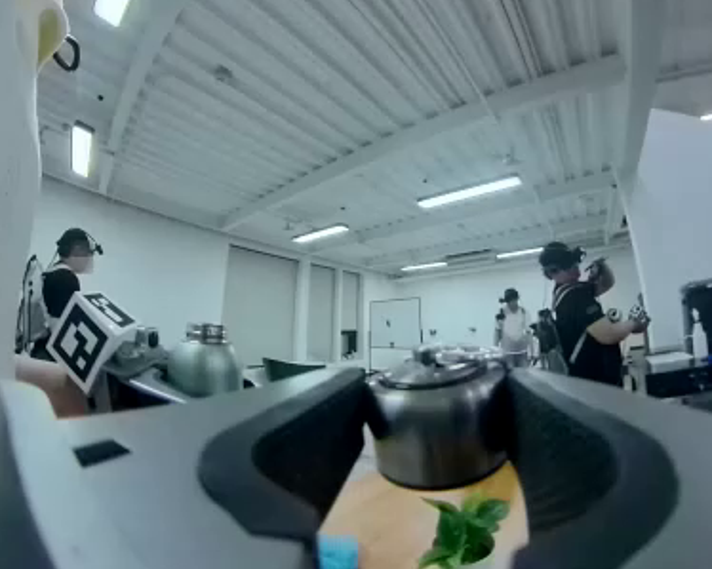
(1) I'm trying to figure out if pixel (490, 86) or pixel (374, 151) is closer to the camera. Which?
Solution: pixel (490, 86)
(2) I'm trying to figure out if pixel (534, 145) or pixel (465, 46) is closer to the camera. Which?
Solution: pixel (465, 46)
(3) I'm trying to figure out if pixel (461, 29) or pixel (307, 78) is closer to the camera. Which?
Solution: pixel (461, 29)
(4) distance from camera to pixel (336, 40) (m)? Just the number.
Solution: 1.39
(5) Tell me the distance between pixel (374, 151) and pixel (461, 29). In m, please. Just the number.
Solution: 1.32
